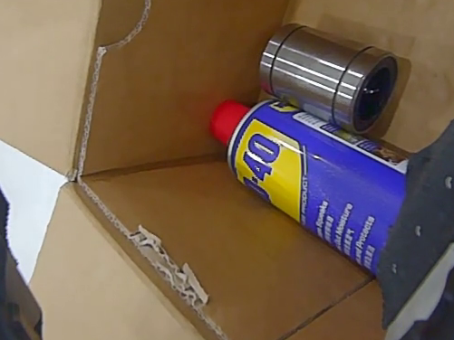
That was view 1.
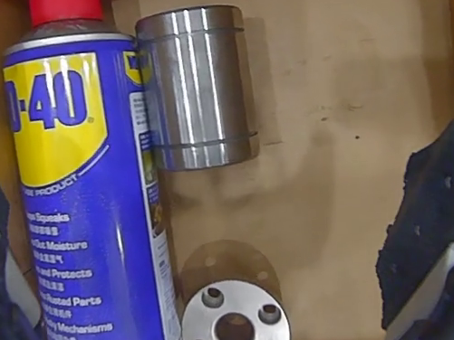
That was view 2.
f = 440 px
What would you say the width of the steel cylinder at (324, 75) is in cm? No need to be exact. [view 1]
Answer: Approximately 5 cm.
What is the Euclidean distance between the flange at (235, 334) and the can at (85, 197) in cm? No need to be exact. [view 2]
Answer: Somewhere around 12 cm.
